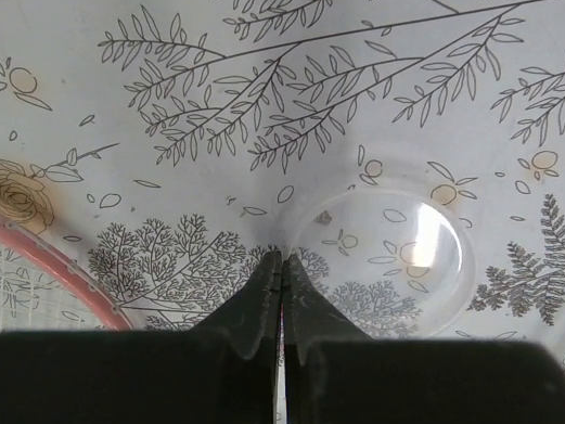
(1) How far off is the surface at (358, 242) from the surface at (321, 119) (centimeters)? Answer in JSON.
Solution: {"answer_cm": 4.7}
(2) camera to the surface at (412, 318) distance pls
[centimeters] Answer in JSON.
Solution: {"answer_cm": 16.8}
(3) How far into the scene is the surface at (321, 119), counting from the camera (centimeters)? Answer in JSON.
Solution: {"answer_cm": 13.1}
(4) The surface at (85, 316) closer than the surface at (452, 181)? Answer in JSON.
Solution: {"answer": false}
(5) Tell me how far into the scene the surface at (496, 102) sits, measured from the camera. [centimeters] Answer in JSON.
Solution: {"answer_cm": 12.8}
